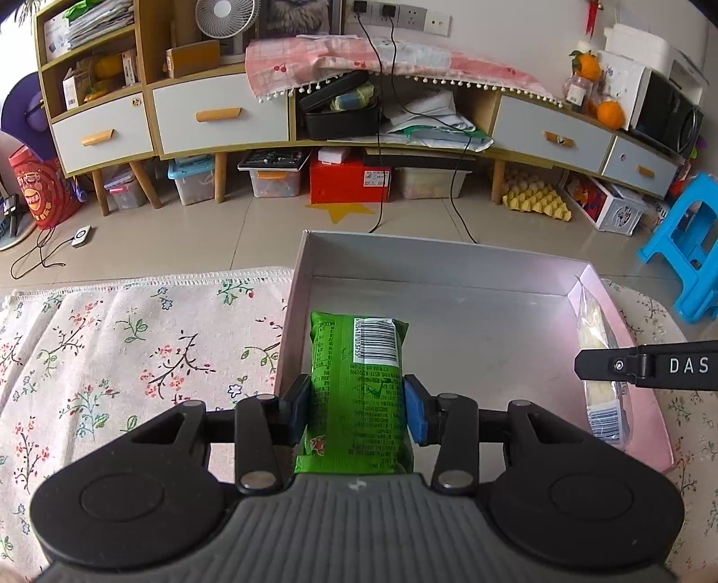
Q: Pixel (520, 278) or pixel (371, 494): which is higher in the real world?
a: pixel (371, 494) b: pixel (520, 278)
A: a: pixel (371, 494)
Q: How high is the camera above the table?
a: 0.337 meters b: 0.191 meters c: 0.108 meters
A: b: 0.191 meters
